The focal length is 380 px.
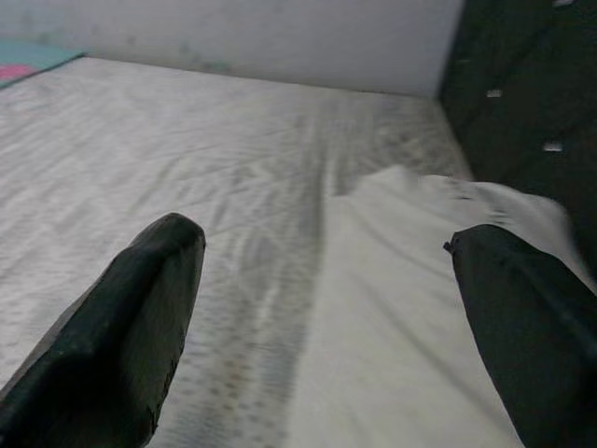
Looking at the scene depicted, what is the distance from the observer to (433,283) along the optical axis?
364 mm

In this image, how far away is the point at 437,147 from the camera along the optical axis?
0.939 m

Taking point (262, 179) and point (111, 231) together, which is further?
point (262, 179)

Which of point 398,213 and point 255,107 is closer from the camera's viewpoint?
point 398,213

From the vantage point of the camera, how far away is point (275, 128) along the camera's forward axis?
3.162 ft

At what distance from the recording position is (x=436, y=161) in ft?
2.910

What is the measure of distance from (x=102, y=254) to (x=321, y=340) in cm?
38.9

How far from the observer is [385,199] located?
20.45 inches

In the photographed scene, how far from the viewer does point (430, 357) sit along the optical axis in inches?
12.02

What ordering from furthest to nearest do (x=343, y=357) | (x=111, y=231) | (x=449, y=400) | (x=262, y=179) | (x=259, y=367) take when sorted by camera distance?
(x=262, y=179), (x=111, y=231), (x=259, y=367), (x=343, y=357), (x=449, y=400)

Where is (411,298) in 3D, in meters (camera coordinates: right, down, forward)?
(0.104, 0.073, 0.355)

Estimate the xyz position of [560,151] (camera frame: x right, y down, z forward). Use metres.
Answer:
(0.381, -0.101, 0.557)

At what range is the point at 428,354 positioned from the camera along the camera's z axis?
30.7 cm

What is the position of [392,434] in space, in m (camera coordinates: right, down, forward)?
(0.065, 0.153, 0.270)

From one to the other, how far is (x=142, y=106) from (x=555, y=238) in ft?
3.184

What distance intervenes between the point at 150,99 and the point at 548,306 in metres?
1.141

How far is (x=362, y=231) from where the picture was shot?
46.7 centimetres

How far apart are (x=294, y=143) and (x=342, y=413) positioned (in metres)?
0.701

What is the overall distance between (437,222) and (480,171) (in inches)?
17.35

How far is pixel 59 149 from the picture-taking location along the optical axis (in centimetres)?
80.6

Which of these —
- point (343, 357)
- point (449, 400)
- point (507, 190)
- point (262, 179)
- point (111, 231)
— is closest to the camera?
point (449, 400)

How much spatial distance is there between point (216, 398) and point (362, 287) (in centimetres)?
21.1

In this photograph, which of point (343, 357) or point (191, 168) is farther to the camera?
point (191, 168)
